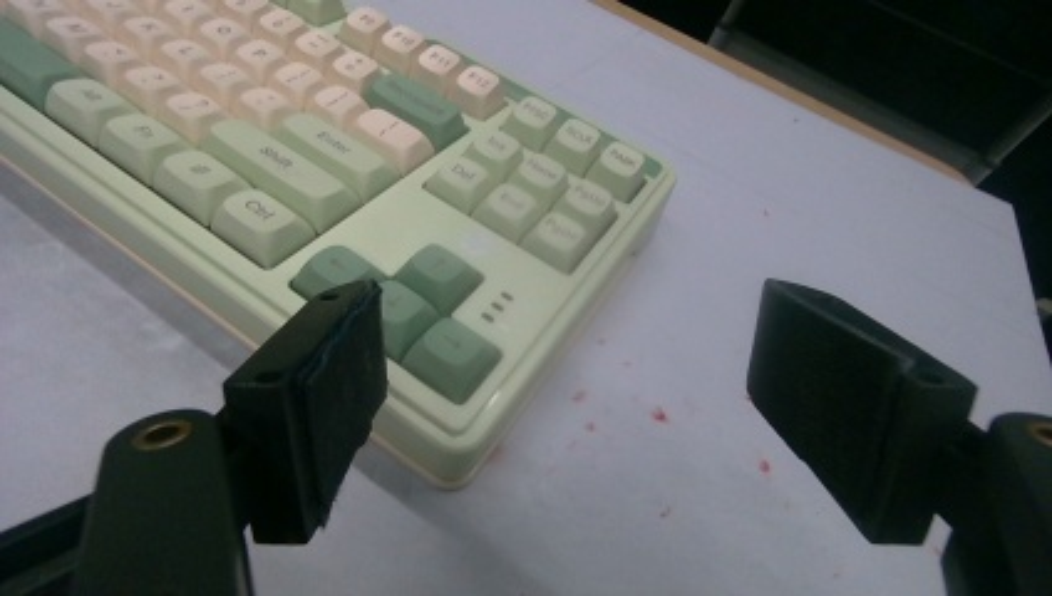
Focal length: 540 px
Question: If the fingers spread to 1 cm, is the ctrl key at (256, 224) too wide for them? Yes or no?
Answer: yes

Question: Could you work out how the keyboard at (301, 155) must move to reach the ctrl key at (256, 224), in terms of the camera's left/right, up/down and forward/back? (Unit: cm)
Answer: left 0.1, down 2.6 and back 2.7

